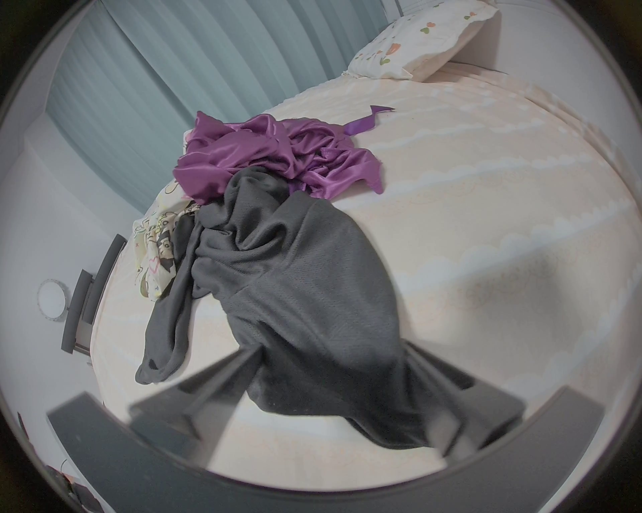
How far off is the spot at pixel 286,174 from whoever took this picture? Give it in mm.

144 millimeters

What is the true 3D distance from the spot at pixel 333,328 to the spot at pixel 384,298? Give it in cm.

3.2 centimeters

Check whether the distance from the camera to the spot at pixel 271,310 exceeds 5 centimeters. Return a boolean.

True

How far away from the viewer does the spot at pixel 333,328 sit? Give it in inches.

3.5 inches

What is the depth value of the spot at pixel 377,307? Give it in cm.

8.6 centimeters

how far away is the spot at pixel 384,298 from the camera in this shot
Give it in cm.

8.8 centimeters

